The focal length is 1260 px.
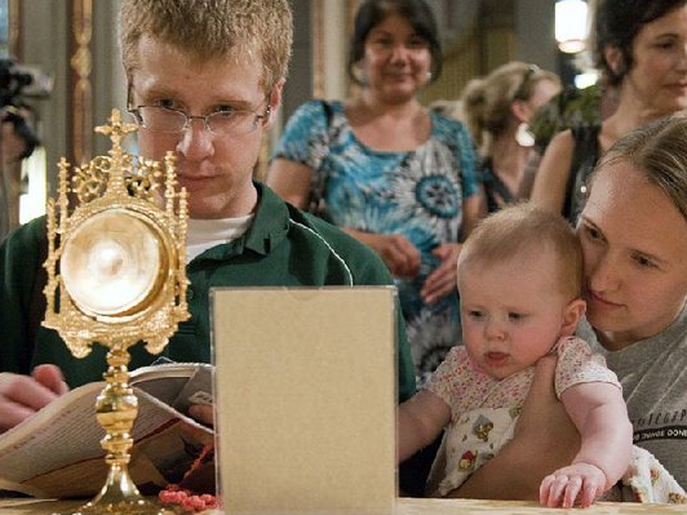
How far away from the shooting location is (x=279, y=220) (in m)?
1.85

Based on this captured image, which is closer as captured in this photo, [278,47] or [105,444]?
[105,444]

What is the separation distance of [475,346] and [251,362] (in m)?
0.63

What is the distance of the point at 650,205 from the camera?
1.71 m

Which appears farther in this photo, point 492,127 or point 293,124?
point 492,127

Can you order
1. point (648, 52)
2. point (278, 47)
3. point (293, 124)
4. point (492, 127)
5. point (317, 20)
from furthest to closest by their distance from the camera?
1. point (317, 20)
2. point (492, 127)
3. point (293, 124)
4. point (648, 52)
5. point (278, 47)

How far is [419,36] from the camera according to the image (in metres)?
3.53

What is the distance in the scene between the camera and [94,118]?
896 centimetres

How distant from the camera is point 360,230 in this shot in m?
3.39

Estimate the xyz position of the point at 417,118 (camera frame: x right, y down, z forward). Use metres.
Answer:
(0.21, -0.40, 3.59)

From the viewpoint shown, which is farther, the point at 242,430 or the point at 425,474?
the point at 425,474

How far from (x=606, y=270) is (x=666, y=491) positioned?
1.03 feet

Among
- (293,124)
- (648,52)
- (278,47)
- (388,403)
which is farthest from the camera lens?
(293,124)

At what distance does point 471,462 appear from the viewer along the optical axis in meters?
1.69

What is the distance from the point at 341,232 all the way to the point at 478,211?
1.73 m

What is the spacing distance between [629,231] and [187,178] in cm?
61

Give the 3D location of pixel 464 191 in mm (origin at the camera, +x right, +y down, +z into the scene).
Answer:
(344, -188, 3585)

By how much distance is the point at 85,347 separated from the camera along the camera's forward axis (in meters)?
1.21

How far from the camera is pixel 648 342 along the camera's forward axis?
1.79 meters

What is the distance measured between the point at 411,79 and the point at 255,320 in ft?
8.01

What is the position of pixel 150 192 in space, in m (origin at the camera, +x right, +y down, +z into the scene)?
(-0.19, -0.06, 1.25)

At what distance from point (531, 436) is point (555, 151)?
130 cm

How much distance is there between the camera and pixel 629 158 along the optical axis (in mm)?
1740
